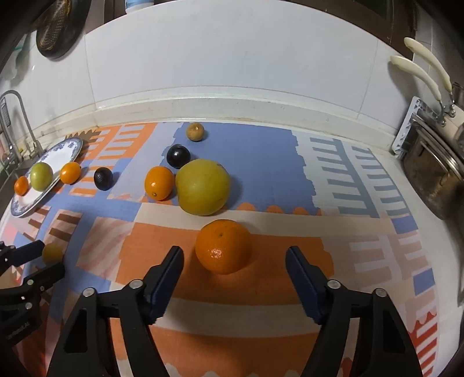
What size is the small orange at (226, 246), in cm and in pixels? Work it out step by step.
True size ≈ 3.8 cm
Edge pixels: (195, 246), (251, 246)
Apparent size = 251 − 195 = 56 px
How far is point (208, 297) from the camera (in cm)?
11.4
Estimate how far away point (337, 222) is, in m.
0.164
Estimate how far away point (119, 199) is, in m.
0.170
